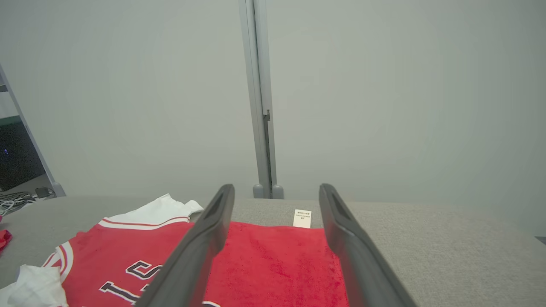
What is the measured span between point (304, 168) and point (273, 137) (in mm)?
148

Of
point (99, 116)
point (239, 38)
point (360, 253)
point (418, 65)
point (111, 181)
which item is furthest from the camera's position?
point (111, 181)

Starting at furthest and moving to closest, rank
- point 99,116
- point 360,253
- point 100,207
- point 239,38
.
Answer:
point 99,116
point 239,38
point 100,207
point 360,253

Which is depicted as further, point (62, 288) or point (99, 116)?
point (99, 116)

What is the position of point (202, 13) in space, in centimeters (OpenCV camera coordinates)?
(-19.7, -43.8, 57.3)

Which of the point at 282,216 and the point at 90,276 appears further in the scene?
the point at 282,216

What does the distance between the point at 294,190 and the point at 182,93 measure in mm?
489

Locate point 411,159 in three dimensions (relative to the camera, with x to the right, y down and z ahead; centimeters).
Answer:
(41.0, -3.5, 61.6)

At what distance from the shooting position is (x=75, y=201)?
492 mm

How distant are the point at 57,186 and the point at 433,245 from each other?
53.64 inches

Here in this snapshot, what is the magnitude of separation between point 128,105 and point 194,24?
364 mm

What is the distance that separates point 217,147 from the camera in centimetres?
72.5

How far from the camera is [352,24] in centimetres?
51.9

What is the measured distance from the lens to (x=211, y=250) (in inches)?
3.05

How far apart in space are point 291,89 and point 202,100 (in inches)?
11.29

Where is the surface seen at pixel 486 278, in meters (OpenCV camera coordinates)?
(0.245, 0.124, 0.229)

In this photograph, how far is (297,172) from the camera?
709mm

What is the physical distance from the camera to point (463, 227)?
316mm

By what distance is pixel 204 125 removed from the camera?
0.702 m

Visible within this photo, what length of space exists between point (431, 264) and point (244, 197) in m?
0.615

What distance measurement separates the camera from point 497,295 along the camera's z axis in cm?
20.8

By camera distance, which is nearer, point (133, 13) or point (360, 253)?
point (360, 253)

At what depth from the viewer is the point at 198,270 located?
6.6cm
